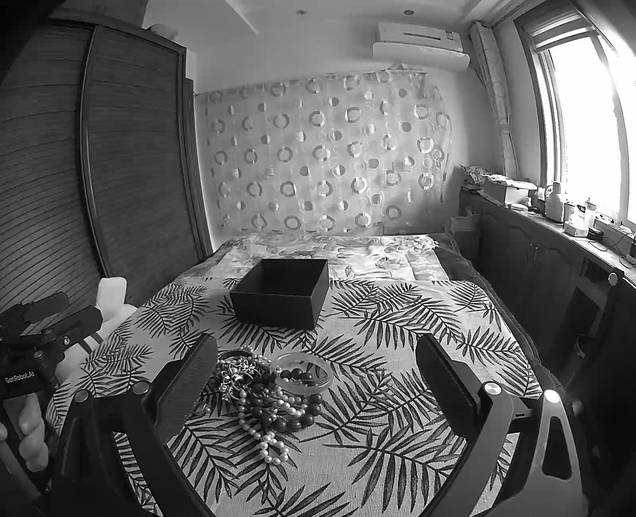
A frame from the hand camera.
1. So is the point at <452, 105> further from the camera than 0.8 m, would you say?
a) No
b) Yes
b)
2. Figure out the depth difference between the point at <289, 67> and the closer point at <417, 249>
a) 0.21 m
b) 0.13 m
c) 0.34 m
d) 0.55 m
c)
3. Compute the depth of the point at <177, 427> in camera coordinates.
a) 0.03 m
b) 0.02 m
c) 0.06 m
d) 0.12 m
c)
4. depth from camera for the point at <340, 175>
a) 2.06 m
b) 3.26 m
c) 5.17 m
a)
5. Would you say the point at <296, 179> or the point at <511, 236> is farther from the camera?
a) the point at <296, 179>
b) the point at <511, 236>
a)
